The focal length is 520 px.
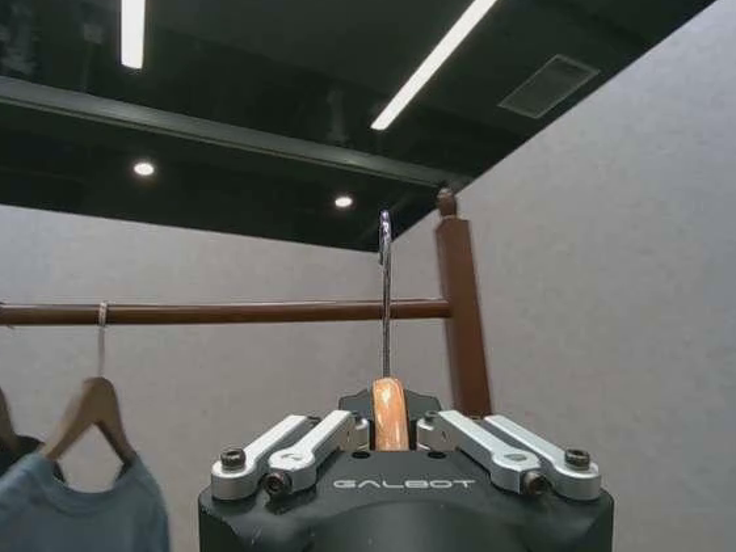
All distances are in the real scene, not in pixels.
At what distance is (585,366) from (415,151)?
13.191 ft

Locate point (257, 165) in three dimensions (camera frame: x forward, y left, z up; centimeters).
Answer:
(464.2, 99.4, 99.2)

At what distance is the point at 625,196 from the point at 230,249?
1682 mm

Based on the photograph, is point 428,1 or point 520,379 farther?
point 428,1

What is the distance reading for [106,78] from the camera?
4.230 meters

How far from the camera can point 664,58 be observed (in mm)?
1295

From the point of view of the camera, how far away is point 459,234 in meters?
0.602

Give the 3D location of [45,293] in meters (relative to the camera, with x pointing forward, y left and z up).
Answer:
(1.995, 1.273, -0.068)

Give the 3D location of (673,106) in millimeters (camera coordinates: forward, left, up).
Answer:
(1256, -742, 411)

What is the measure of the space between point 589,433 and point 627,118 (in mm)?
849

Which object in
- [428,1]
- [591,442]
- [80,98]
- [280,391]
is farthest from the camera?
[80,98]

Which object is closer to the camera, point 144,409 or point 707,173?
point 707,173

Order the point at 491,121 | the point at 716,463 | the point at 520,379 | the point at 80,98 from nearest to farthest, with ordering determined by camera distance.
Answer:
the point at 716,463, the point at 520,379, the point at 80,98, the point at 491,121

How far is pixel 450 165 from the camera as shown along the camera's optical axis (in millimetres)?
5371

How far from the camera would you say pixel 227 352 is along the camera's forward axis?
2182mm

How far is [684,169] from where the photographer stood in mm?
1215

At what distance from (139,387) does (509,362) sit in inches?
55.28

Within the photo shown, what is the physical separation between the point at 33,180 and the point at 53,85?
1.923 m

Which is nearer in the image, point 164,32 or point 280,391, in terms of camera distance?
point 280,391

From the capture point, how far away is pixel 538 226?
1.639 meters

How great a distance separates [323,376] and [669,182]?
159.5cm

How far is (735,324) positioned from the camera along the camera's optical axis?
1075mm

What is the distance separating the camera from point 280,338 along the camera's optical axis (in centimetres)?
231.1
